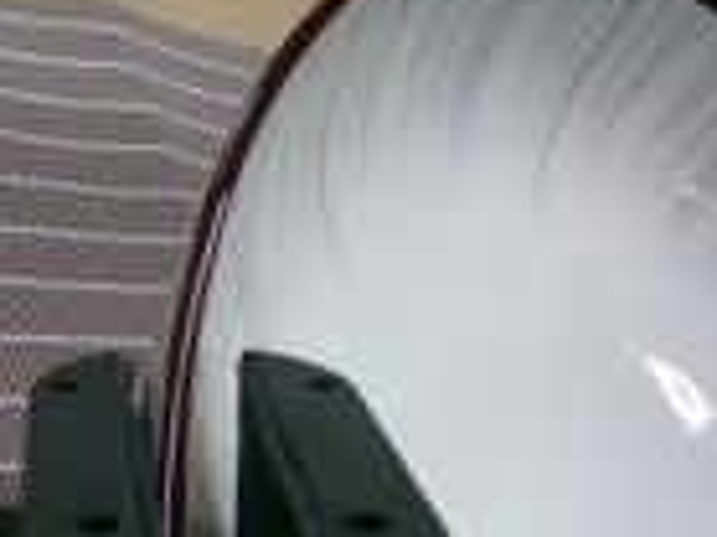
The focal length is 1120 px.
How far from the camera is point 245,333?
13.8 cm

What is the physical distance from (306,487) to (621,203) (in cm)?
13.2

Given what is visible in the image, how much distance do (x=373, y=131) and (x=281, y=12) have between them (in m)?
0.192

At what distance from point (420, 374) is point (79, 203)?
0.300 feet

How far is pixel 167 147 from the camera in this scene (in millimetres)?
262

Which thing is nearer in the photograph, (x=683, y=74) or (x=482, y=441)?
(x=482, y=441)

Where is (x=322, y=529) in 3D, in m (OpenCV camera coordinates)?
(-0.003, 0.018, 0.077)

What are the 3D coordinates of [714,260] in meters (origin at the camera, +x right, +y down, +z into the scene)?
(0.059, -0.001, 0.211)

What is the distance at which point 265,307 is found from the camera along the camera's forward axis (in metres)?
0.144

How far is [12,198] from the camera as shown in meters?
0.215

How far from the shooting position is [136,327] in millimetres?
216

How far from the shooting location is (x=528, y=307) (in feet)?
0.631

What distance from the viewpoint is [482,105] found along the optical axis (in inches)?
7.12

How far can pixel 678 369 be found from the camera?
21.0cm

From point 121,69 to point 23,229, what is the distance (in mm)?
70

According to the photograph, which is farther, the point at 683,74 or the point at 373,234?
the point at 683,74

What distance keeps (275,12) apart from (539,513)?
20.4 centimetres

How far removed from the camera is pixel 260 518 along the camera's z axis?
8.9cm

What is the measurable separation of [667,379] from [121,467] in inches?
5.63

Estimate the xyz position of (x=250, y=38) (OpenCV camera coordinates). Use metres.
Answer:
(-0.032, -0.064, 0.323)
